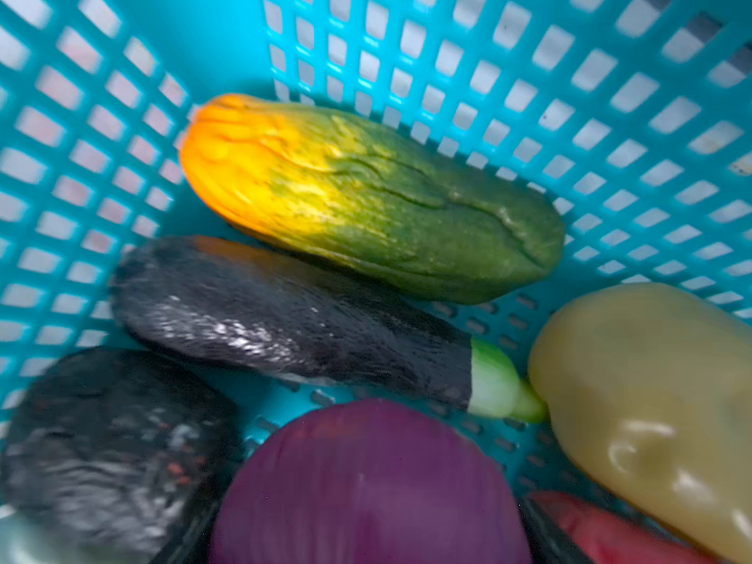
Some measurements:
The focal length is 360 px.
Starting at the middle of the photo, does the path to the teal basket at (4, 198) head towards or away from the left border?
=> towards
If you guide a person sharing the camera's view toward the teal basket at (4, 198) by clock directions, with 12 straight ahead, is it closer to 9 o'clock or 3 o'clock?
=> 9 o'clock
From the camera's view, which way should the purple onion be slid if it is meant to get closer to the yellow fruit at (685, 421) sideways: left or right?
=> right
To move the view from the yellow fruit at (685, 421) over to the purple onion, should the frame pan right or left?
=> left
